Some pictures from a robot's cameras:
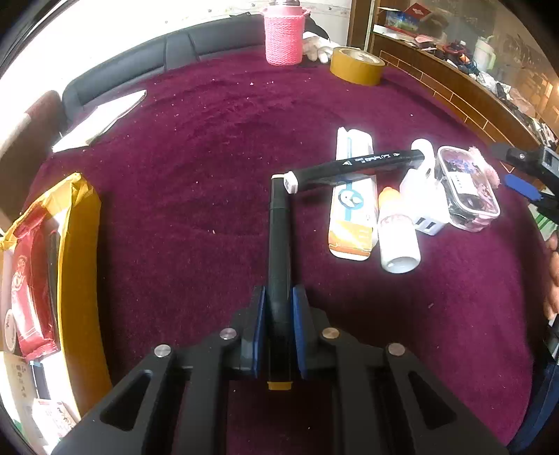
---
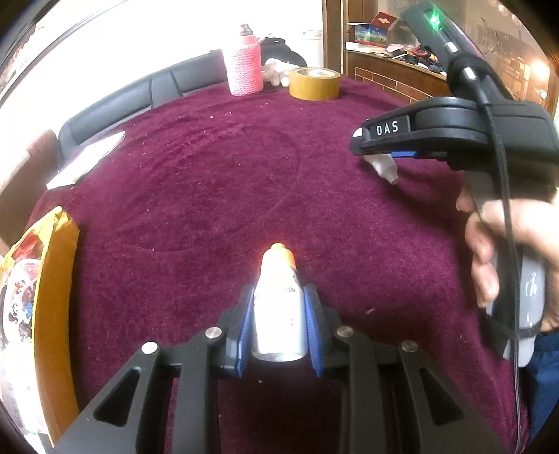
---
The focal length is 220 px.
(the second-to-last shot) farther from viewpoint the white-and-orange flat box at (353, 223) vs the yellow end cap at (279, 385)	the white-and-orange flat box
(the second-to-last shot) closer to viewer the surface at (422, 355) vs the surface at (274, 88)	the surface at (422, 355)
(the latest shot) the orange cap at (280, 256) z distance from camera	4.9 in
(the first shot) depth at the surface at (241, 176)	6.9 in
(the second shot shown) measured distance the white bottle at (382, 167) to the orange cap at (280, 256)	5.1 in
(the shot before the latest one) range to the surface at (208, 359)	2.4 in
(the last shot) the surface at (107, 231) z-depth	6.8 in
